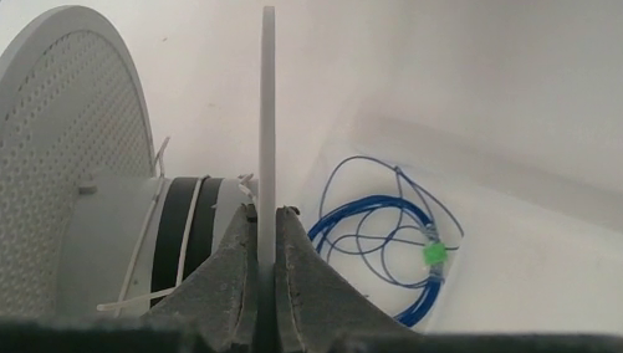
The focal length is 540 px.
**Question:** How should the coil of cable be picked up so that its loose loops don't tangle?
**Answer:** Grip the thick bundled part of the coil and lift it gently, keeping the loose loops from snagging.

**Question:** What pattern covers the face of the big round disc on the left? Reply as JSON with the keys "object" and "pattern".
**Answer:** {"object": "round disc", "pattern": "many small dots or holes"}

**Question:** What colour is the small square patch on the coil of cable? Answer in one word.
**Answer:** Green

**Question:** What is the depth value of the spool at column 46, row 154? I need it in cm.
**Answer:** approximately 13.8 cm

